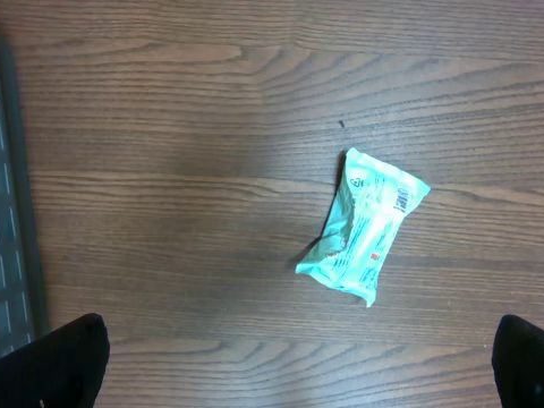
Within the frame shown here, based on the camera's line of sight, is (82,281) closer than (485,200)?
No

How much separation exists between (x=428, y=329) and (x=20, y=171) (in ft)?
1.378

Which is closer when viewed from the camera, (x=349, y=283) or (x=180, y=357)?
(x=349, y=283)

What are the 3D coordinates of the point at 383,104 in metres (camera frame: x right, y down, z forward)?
(0.106, -0.094, 0.343)

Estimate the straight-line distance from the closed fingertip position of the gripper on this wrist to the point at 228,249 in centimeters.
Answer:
26.9

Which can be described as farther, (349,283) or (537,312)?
(537,312)

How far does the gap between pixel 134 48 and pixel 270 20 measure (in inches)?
5.09

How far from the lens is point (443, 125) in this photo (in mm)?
342

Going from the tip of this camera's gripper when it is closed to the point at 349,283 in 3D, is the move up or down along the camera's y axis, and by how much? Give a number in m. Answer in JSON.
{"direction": "down", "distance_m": 0.037}

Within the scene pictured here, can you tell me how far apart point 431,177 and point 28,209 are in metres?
0.386

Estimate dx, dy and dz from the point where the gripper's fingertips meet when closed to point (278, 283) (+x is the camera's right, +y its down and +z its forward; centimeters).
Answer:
(0.2, 4.4, 26.5)

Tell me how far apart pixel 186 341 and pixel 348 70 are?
1.004 ft

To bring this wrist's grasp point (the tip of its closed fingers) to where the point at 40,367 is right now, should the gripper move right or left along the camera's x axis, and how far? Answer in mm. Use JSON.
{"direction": "left", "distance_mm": 51}

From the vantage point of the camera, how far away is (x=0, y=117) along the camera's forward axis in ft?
1.097

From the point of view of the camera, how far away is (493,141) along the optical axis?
34.1 centimetres

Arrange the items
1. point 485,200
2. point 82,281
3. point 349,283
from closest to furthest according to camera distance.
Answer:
point 349,283 → point 485,200 → point 82,281

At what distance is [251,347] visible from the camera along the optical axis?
366 mm

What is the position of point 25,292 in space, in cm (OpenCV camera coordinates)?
(-22.4, 8.1, 34.7)

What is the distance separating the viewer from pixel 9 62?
1.156ft

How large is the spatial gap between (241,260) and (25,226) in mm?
205

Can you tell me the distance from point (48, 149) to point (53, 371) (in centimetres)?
33.9

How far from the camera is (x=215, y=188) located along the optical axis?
35.6 cm

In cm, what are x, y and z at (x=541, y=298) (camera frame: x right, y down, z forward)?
(27.1, 9.5, 35.0)

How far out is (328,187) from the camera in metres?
0.351

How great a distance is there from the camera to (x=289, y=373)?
0.366m

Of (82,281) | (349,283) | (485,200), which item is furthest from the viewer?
(82,281)

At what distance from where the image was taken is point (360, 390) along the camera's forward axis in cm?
36.4
